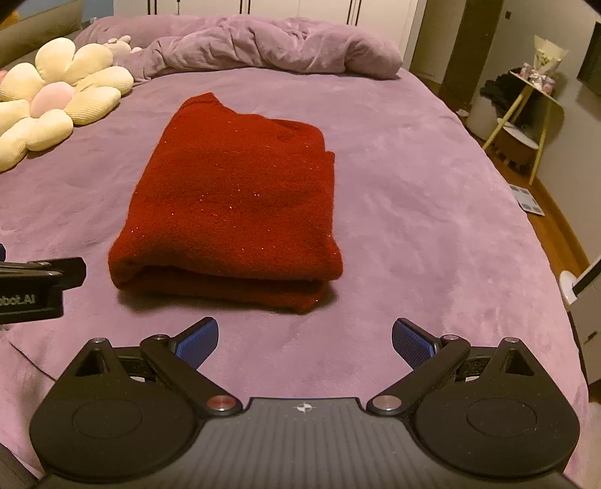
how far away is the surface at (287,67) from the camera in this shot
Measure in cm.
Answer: Looking through the camera, the surface at (287,67) is about 76 centimetres away.
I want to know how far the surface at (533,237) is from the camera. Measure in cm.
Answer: Relative to the camera, the surface at (533,237) sits at a depth of 37 centimetres.
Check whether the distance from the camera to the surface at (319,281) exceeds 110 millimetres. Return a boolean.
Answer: true
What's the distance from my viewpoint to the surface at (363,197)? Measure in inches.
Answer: In camera coordinates, the surface at (363,197) has a depth of 15 inches.
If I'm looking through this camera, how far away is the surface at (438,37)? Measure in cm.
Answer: The estimated depth of the surface at (438,37) from the camera is 247 centimetres.
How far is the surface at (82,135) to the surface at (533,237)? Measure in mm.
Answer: The 3D distance between the surface at (82,135) and the surface at (533,237) comes to 978 millimetres.
